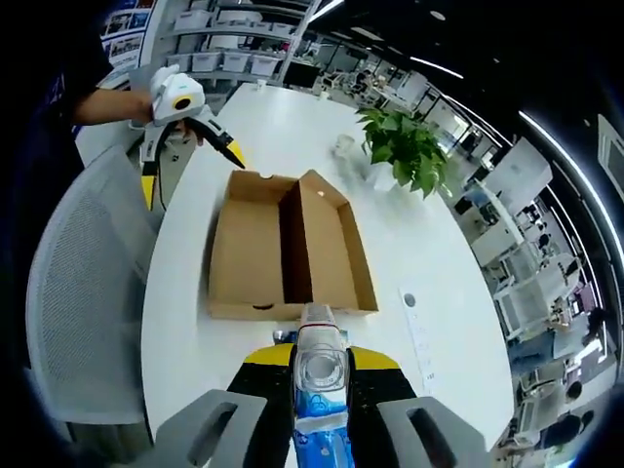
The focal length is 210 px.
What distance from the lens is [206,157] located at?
0.50m

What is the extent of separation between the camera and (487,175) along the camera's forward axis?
350.5 centimetres

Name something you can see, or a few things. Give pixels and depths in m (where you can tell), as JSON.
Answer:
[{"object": "potted plant", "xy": [405, 146], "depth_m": 0.544}, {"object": "soft blue-and-white plastic pack", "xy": [318, 389], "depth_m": 0.091}, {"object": "small clear cup", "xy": [344, 146]}, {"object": "grey mesh chair", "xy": [83, 292]}]

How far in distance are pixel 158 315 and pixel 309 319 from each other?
0.990 ft

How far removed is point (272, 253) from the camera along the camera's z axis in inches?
16.42

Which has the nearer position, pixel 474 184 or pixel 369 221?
pixel 369 221

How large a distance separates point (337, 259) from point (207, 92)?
2.54m

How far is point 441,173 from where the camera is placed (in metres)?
0.56

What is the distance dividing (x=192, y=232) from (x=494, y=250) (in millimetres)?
3266

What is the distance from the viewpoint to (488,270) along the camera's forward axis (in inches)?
94.20

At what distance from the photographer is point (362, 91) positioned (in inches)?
175.64

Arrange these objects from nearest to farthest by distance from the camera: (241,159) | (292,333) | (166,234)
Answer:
(241,159) → (292,333) → (166,234)

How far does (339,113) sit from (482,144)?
5401 mm

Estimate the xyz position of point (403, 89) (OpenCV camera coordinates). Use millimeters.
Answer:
(2463, -4907, 4464)

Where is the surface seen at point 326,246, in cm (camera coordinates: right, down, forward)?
(0.9, -0.9, 40.8)

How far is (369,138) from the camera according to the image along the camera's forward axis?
701 mm

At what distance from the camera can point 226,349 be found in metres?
0.29

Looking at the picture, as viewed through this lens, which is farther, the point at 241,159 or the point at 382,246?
the point at 382,246
